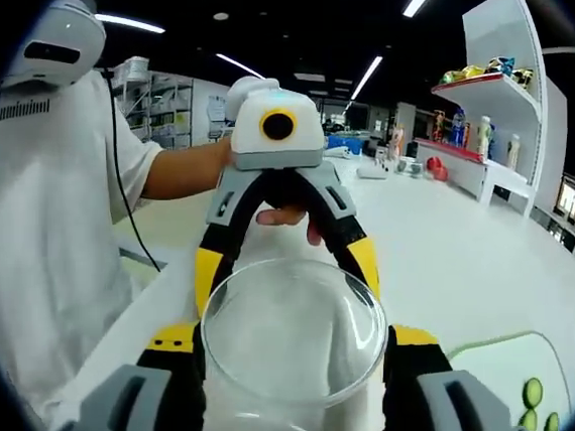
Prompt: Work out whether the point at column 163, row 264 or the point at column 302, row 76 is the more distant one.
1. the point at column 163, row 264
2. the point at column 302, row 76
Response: 2.

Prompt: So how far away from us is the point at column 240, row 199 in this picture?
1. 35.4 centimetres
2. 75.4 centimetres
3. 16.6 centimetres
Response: 3.

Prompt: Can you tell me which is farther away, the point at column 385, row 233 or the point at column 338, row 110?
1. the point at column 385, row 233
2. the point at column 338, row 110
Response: 2.

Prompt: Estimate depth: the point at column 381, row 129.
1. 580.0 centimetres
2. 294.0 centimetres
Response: 1.

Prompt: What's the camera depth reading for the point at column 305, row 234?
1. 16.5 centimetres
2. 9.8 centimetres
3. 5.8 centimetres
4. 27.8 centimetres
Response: 4.

